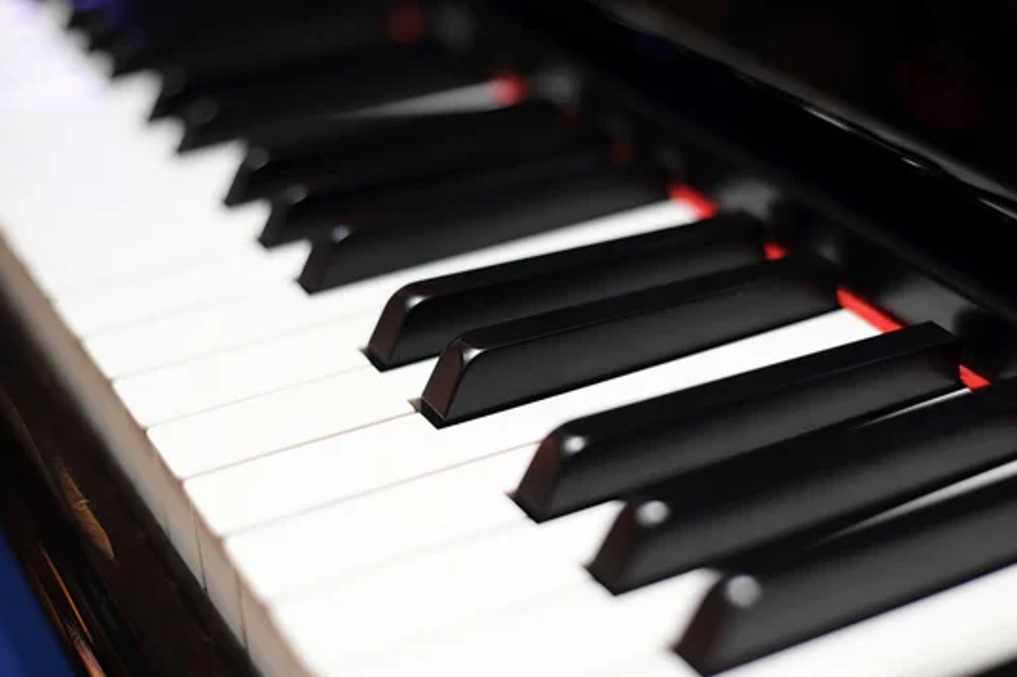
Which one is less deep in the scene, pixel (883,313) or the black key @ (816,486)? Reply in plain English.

Closer: the black key @ (816,486)

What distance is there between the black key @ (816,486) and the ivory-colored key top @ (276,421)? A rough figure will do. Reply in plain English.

Roughly 0.11 metres.

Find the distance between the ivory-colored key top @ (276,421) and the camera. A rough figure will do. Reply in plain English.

Maybe 0.40 metres.

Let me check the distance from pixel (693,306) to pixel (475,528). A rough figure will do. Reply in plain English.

roughly 0.08 metres

